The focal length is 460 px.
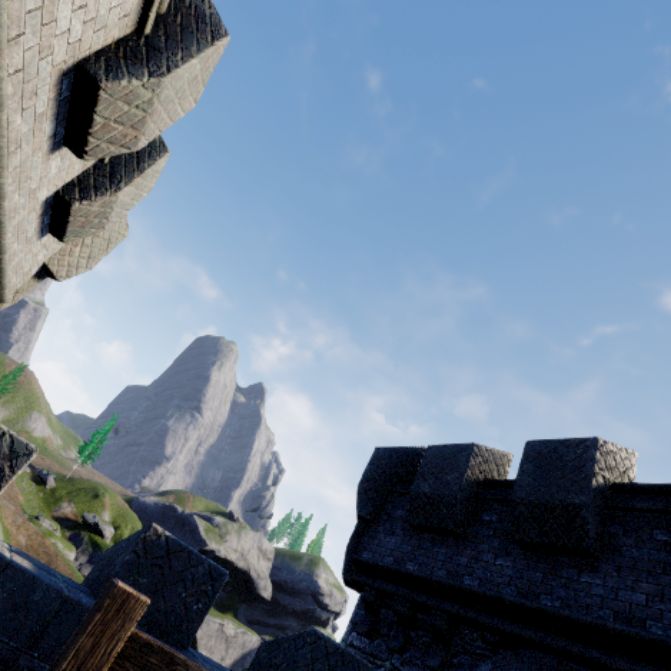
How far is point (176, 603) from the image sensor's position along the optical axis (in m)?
6.06

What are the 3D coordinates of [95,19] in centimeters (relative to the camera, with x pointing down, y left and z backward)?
(-269, 203, -380)

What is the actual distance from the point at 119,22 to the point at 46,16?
1006 millimetres

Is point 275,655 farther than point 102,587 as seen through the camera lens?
Yes

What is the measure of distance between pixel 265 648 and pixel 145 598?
22.5ft

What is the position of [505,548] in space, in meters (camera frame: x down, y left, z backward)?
(3.70, -2.97, -8.09)

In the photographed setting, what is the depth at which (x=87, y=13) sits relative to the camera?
366cm

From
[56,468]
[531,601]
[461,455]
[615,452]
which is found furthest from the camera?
[56,468]

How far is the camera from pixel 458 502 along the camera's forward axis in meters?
9.00

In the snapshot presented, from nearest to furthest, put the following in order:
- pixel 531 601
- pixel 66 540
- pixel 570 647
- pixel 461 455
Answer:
1. pixel 570 647
2. pixel 531 601
3. pixel 461 455
4. pixel 66 540

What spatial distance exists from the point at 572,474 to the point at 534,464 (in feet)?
2.49

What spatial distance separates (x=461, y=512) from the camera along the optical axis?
29.5 ft

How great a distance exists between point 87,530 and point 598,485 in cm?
6217

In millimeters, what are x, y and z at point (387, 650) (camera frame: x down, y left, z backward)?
(6081, -1010, -9094)

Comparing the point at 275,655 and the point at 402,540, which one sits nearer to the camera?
the point at 275,655

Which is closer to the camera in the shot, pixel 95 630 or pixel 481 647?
pixel 95 630

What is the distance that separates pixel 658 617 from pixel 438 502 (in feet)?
13.1

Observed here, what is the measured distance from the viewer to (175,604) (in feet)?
19.9

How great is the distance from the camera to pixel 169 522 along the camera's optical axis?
237 feet

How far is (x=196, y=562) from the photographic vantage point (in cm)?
630

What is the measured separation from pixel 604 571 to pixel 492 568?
1.87 metres

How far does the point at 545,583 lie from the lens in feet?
23.6

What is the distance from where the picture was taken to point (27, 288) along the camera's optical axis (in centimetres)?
838
